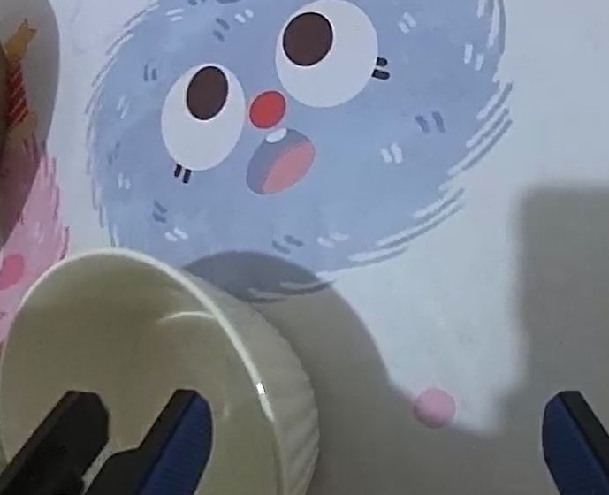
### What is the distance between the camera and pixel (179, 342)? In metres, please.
Approx. 0.20 metres

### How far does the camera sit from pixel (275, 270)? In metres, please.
Approx. 0.19 metres

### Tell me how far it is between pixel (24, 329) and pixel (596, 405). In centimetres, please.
Approx. 19 centimetres

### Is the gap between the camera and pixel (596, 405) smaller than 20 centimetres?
Yes

